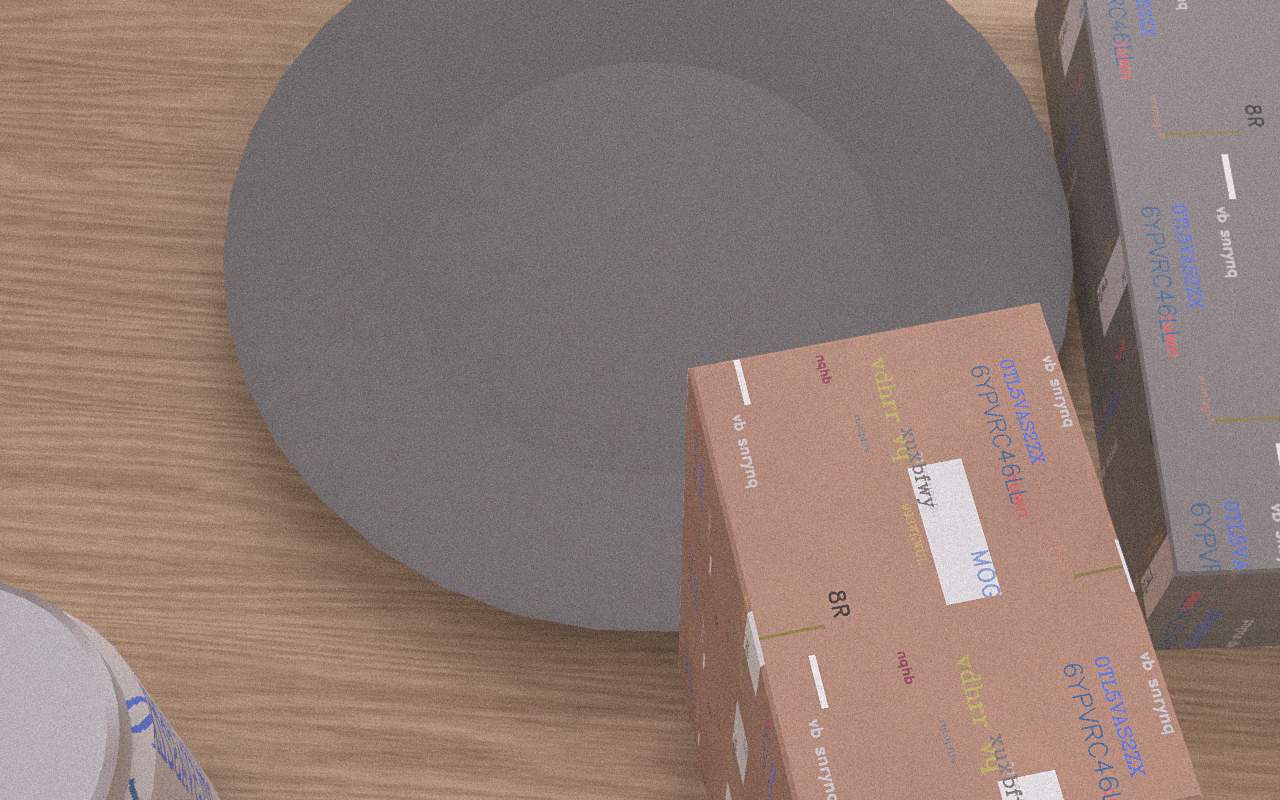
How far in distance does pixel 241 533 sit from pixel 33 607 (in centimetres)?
12.8

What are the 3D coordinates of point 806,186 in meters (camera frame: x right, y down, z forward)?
(0.046, -0.059, 0.577)

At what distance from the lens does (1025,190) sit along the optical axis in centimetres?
56.1

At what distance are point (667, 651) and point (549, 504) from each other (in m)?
0.048

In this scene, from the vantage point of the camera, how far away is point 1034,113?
1.867ft

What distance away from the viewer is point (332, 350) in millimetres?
546

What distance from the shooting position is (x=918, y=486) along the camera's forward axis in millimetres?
359

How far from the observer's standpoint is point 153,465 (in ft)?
1.789

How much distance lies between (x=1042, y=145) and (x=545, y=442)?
0.158 metres

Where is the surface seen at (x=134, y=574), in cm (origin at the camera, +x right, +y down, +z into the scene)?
(-13.0, 4.5, 53.2)

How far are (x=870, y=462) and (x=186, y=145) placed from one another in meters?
0.296

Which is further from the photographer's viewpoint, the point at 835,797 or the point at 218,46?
the point at 218,46

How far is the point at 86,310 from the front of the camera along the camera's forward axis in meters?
0.566

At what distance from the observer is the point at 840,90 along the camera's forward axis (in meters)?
0.586

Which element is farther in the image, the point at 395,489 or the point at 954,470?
the point at 395,489

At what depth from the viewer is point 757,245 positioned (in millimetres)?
569

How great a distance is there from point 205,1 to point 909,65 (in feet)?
0.678

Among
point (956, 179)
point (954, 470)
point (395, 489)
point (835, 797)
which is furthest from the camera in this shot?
point (956, 179)

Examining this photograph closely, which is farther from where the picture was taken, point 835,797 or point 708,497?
point 708,497

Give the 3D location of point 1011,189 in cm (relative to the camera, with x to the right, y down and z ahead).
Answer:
(10.1, -5.7, 56.2)

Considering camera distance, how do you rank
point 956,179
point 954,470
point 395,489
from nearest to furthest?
1. point 954,470
2. point 395,489
3. point 956,179

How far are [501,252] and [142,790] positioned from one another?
0.205m

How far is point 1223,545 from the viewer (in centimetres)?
47.6
